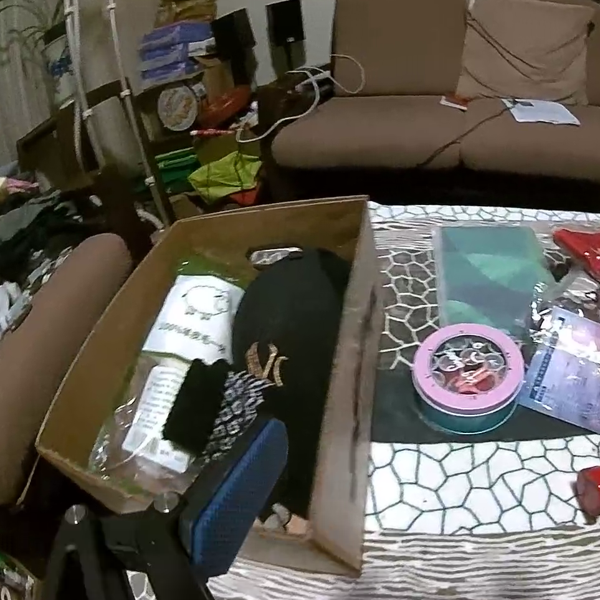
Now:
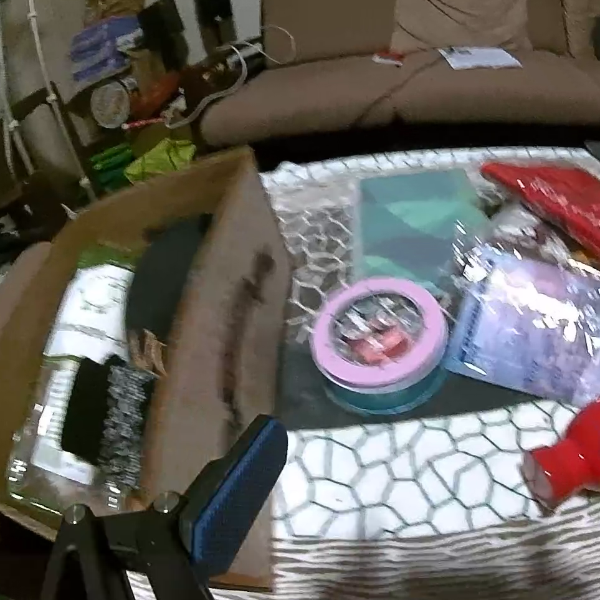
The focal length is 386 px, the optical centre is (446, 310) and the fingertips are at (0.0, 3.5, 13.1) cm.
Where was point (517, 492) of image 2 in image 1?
[568, 503]
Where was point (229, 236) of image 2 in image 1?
[359, 274]
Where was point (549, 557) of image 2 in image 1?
[589, 556]
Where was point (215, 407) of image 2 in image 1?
[350, 418]
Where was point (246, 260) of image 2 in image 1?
[366, 296]
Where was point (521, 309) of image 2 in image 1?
[582, 360]
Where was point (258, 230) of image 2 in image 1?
[371, 269]
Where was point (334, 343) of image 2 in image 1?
[433, 374]
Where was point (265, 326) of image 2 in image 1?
[371, 354]
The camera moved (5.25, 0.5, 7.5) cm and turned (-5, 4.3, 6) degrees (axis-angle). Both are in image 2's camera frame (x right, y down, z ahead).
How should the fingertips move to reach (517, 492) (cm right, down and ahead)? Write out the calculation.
Same point in image 1: (568, 503)
Lens distortion: too large to triangulate
Depth by eye ≈ 25.7 cm
Right of the camera ≈ 5.1 cm
Down from the camera ≈ 13.3 cm
Offset = (right, down, depth) - fingertips = (5.1, 13.3, 25.7) - (0.0, 3.5, 13.1) = (5.1, 9.8, 12.6) cm
Is that point where the fingertips would close? no
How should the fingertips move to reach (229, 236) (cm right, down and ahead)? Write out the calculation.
Same point in image 1: (359, 274)
Lens distortion: too large to triangulate
Depth by eye ≈ 24.1 cm
Right of the camera ≈ -15.5 cm
Down from the camera ≈ -5.3 cm
Offset = (right, down, depth) - fingertips = (-15.5, -5.3, 24.1) - (0.0, 3.5, 13.1) = (-15.5, -8.8, 11.0) cm
Is that point where the fingertips would close? no
